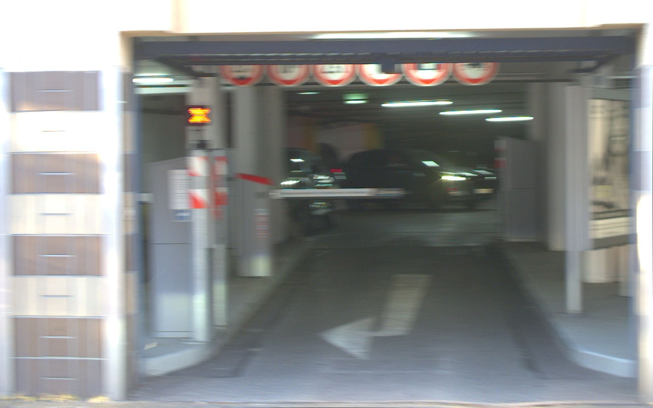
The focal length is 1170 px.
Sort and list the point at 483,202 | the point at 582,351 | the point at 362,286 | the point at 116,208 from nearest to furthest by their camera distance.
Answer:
1. the point at 116,208
2. the point at 582,351
3. the point at 362,286
4. the point at 483,202

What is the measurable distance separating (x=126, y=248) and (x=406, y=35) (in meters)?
2.14

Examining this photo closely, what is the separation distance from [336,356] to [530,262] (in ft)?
18.0

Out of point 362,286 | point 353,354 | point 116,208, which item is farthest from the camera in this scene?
point 362,286

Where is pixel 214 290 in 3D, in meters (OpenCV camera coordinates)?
(-0.81, 0.66, 8.56)

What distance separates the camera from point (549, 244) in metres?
15.8

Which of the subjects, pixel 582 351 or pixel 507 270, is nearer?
pixel 582 351

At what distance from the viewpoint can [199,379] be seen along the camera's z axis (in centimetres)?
805

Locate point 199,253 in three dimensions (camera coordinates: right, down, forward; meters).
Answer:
(-0.94, 0.40, 8.80)

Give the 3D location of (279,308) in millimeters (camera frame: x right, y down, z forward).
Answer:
(-437, 1043, 11238)

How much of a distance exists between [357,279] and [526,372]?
5328mm

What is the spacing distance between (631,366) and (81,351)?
11.9 feet

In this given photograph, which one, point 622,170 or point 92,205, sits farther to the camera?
point 622,170

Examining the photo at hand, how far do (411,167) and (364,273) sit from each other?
16.5 m

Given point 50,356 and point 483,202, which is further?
point 483,202

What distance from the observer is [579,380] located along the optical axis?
25.8 ft

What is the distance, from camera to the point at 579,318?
9790mm

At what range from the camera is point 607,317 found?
9.83 m

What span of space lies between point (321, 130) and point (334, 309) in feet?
62.0

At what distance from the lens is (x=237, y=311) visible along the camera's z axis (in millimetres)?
10460

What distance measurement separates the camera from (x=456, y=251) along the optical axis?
52.9 feet

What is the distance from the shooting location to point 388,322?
1039 cm

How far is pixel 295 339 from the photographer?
31.7 feet
